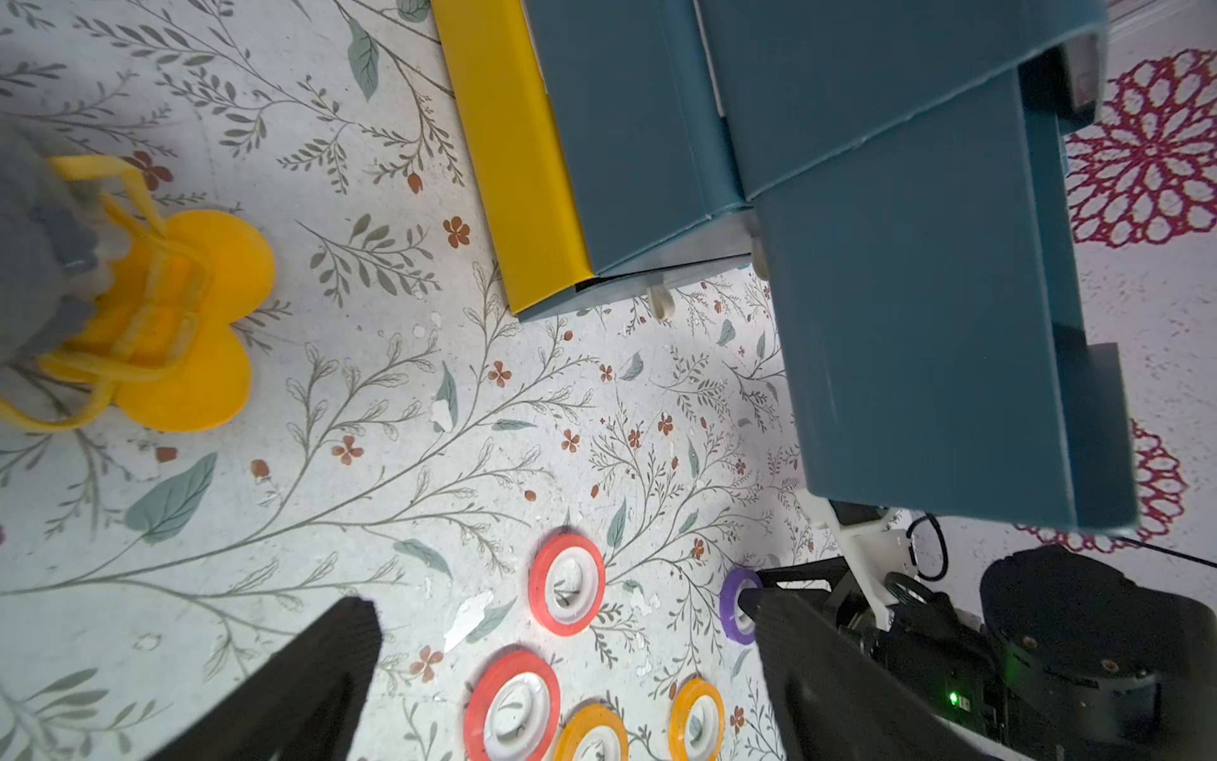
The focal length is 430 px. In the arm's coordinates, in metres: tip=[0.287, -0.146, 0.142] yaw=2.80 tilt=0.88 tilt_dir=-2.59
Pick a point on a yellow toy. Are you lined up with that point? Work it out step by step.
Yellow toy: at (192, 318)
Where the gripper would land, going straight down: (403, 532)
Error right in the picture ≈ -0.084 m
Error up in the picture ≈ 0.082 m
Picture right, in the arm's axes = (cos(yaw), sin(yaw)) = (cos(2.80), sin(2.80)) = (-0.942, 0.335)
Picture up, in the arm's axes = (-sin(yaw), cos(yaw)) = (-0.335, -0.942)
Move = error right × picture right + error up × picture up = -0.084 × (-0.942, 0.335) + 0.082 × (-0.335, -0.942) = (0.052, -0.105) m
Goal = tip + move = (0.287, -0.146) + (0.052, -0.105) = (0.339, -0.251) m
Length of the move = √(0.052² + (-0.105)²) = 0.117 m
Lined up (within 0.02 m)? 0.117 ≥ 0.02, so no
